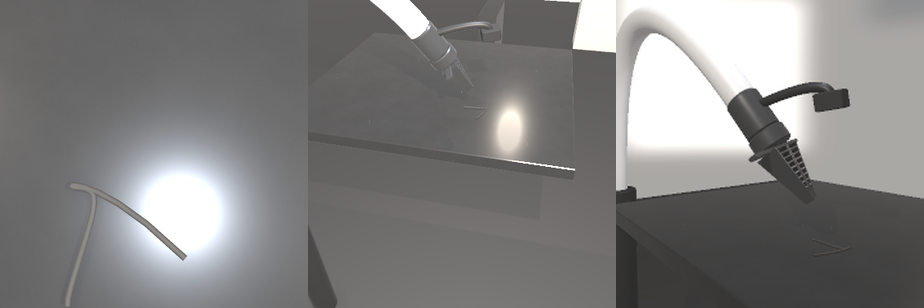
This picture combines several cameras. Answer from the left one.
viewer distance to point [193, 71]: 201 mm
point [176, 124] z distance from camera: 198 mm
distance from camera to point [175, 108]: 200 mm
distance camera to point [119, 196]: 196 mm
